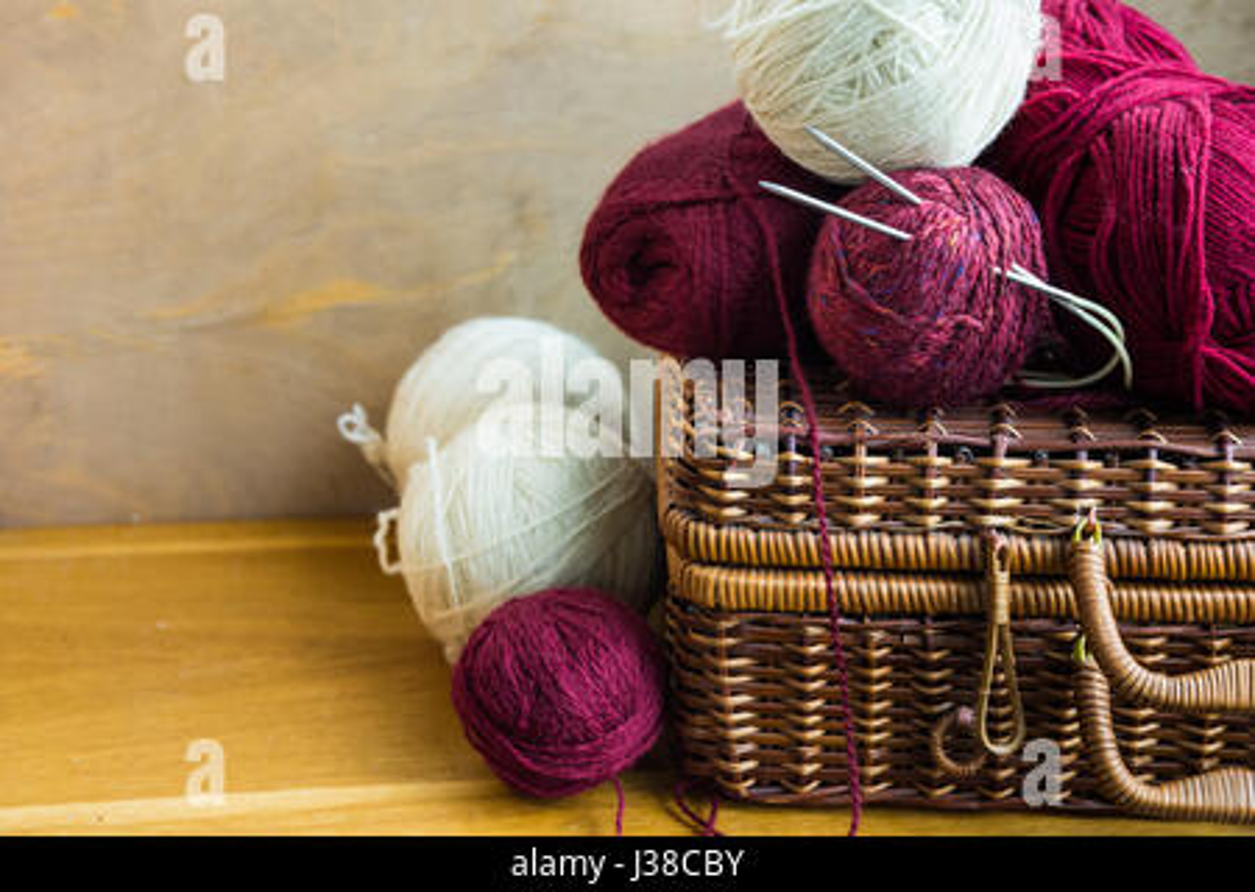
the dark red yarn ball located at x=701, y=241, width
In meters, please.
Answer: 0.092 m
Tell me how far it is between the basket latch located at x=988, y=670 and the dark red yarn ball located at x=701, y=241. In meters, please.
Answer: 0.188 m
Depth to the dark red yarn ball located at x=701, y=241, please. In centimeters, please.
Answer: 68.9 cm
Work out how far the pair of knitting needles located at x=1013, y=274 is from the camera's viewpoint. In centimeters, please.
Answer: 64.3 cm
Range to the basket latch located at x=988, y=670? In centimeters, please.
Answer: 65.7 cm
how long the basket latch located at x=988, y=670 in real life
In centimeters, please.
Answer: 8.4 cm
